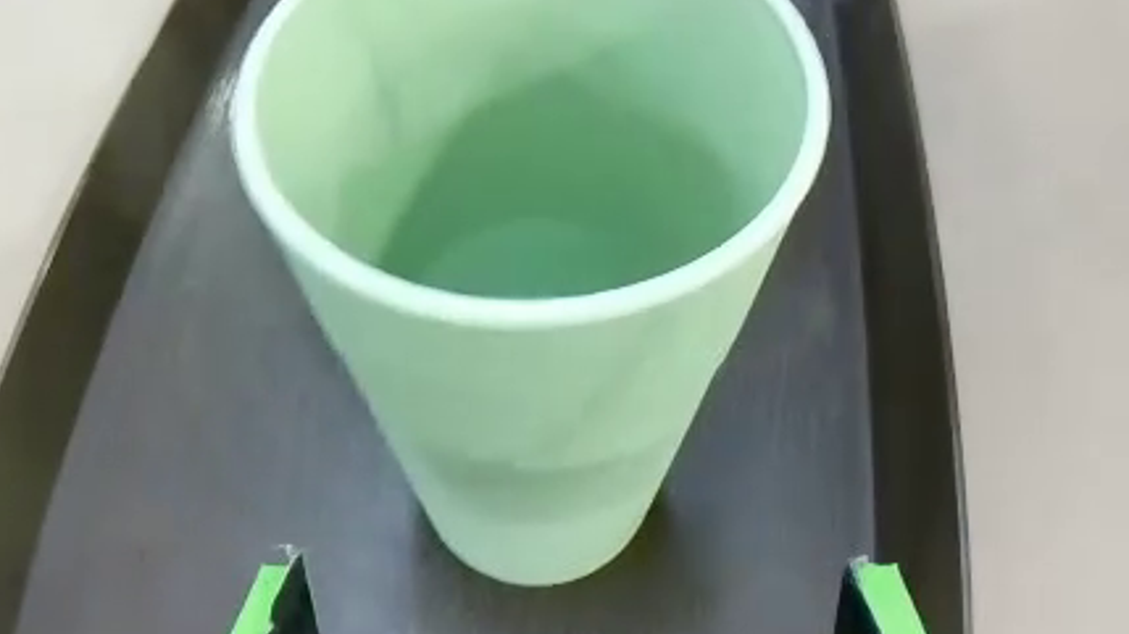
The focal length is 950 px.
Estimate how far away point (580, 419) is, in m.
0.142
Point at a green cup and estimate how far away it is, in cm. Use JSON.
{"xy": [532, 117], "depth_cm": 19.6}
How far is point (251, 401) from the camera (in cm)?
28.7
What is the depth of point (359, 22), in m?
0.159
